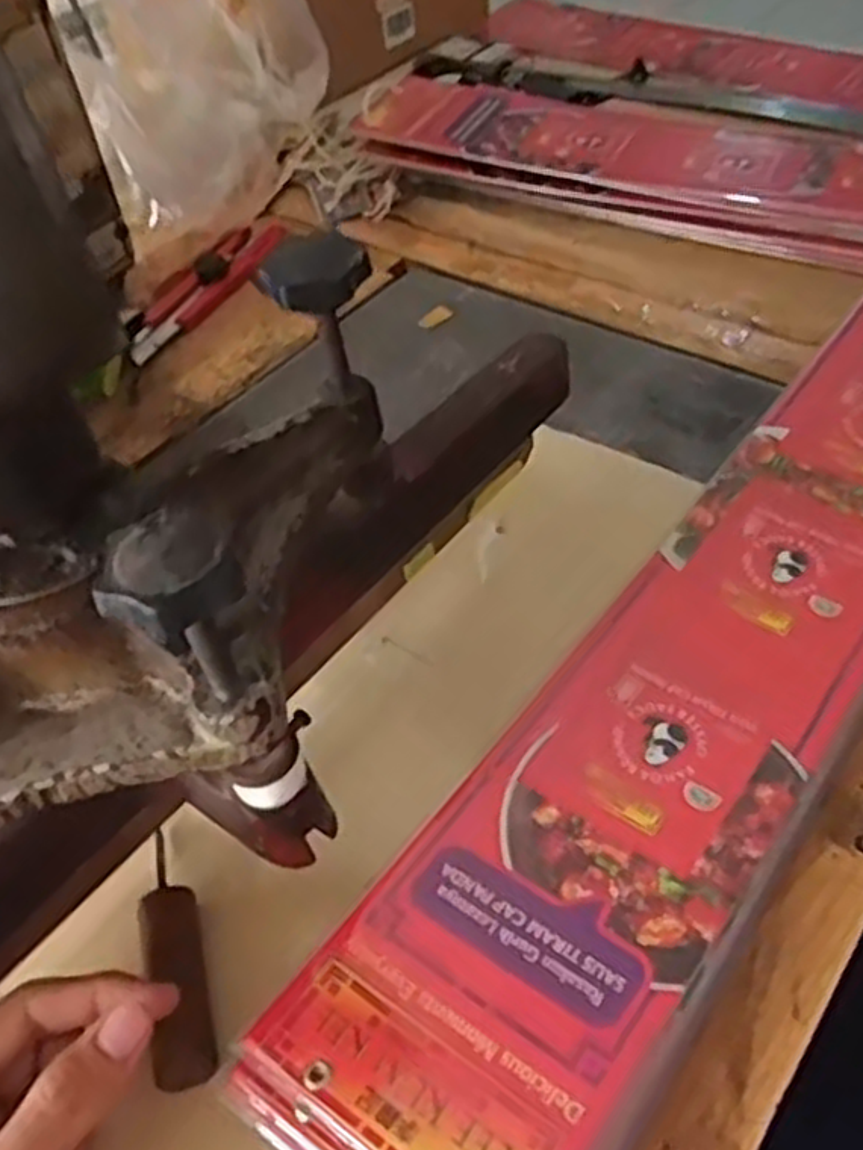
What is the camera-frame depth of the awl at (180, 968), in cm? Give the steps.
Opposite edges: (160, 828), (187, 1091)
Actual span parallel to the image plane: about 9.4 cm
Span in pixels = sqrt((187 - 160)^2 + (1091 - 828)^2) = 264 px
Focal length: about 1000 px
Distance = focal length * actual span / span in pixels = 1000 * 9.4 / 264 = 35.6 cm
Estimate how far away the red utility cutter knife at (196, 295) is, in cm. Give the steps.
Opposite edges: (125, 354), (281, 224)
Actual span parallel to the image plane: about 13.5 cm
Span in pixels = sqrt((281 - 125)^2 + (354 - 224)^2) = 203 px
Distance = focal length * actual span / span in pixels = 1000 * 13.5 / 203 = 66.5 cm
